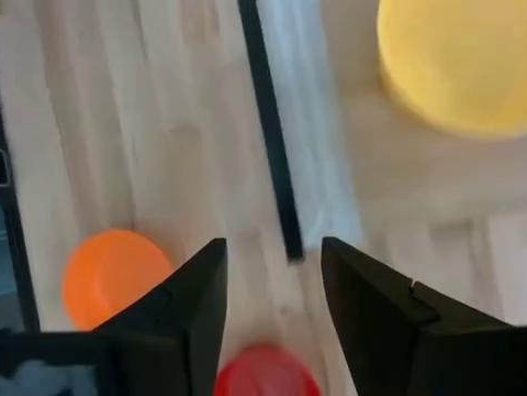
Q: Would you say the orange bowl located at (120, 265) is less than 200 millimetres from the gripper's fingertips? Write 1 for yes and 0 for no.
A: 0
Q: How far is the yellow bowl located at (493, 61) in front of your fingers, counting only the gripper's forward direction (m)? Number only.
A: 0.156
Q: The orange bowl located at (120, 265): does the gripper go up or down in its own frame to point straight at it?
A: down
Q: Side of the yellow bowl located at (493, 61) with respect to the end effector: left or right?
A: right
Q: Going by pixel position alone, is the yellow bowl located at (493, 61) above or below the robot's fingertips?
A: above
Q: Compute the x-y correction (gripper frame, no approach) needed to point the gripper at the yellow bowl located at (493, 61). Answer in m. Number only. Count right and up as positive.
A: (0.151, 0.058)
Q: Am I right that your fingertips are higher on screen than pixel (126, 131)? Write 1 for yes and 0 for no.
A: 0
